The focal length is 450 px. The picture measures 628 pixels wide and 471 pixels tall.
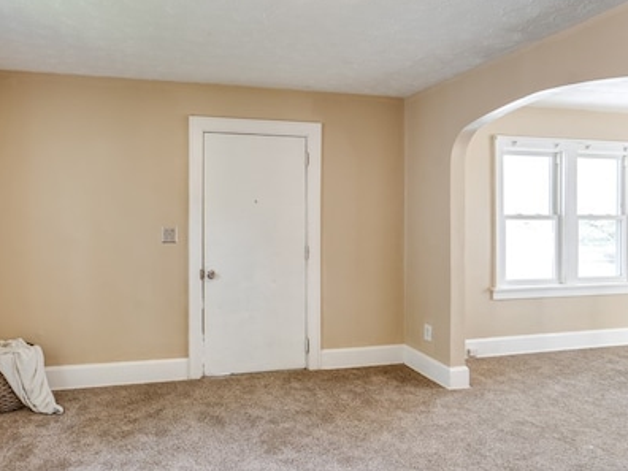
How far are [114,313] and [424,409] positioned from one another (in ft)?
7.78

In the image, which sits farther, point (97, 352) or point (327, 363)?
point (327, 363)

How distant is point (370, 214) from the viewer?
4122mm

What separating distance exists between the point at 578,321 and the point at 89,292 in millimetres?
4631

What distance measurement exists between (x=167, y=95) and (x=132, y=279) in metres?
1.50

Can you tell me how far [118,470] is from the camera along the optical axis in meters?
2.24

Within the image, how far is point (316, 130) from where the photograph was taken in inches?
152

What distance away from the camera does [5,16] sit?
2.12 metres

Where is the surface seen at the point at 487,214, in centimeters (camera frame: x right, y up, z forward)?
(161, 21, 453)

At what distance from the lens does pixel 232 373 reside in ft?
12.1

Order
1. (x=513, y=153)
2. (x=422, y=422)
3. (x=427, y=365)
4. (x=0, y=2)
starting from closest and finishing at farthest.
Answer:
(x=0, y=2)
(x=422, y=422)
(x=427, y=365)
(x=513, y=153)

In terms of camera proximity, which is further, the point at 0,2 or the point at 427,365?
the point at 427,365

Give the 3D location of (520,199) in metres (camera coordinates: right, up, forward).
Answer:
(1.98, 0.37, 4.71)

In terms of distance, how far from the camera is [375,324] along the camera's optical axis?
13.7 ft

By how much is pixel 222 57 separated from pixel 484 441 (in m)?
2.89

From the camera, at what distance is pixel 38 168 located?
3.09 m

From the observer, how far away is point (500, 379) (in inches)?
154

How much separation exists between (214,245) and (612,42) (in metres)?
2.79

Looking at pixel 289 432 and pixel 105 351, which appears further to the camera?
pixel 105 351

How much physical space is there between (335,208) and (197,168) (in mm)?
1258

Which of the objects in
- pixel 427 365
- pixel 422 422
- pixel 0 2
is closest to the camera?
pixel 0 2

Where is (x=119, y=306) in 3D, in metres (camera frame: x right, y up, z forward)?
(-1.55, -0.56, 3.36)

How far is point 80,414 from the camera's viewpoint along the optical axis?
2.81 m
